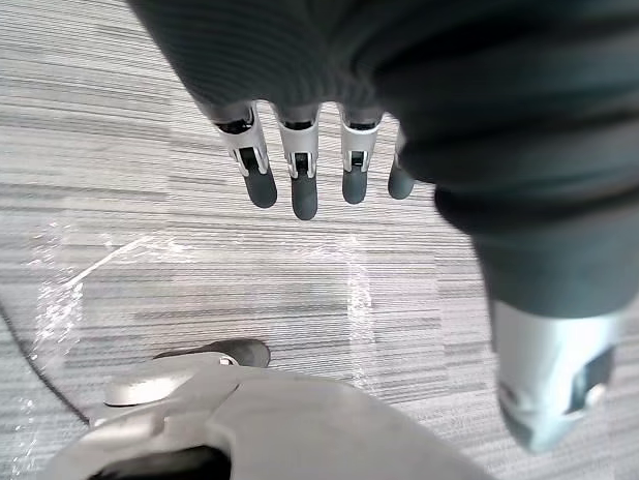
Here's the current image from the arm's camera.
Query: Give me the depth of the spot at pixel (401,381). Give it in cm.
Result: 56.7 cm
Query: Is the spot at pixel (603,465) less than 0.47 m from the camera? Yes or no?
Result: no
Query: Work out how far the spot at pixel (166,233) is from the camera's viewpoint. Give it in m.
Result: 0.496 m
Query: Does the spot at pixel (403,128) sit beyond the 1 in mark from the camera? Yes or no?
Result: yes
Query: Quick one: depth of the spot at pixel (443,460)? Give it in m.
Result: 0.113 m
